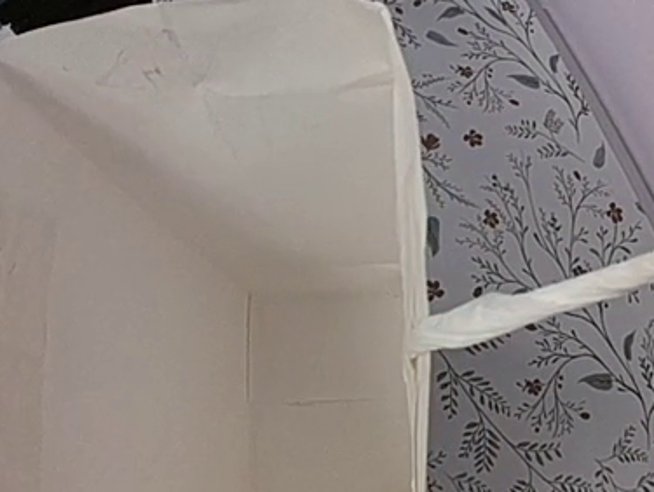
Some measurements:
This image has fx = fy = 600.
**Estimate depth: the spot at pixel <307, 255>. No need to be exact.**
30 centimetres, roughly.

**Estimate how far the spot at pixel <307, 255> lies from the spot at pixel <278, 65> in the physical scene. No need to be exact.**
The distance is about 15 centimetres.

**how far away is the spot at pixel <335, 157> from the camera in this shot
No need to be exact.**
It's about 20 centimetres away.

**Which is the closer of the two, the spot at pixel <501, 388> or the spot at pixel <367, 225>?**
Going with the spot at pixel <367, 225>.

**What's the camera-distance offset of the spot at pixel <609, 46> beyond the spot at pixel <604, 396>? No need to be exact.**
It's 8 centimetres farther away.

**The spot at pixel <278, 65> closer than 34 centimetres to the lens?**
yep

